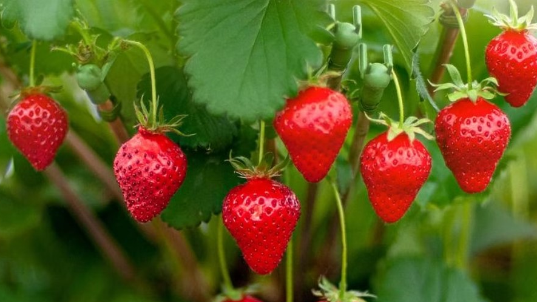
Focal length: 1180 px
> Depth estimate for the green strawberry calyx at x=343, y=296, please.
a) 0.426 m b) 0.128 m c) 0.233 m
a
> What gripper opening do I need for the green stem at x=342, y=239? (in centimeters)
0.2 cm
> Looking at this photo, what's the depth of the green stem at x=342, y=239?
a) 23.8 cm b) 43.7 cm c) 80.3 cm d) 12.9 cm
b
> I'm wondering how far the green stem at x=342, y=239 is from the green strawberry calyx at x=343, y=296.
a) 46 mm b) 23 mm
b
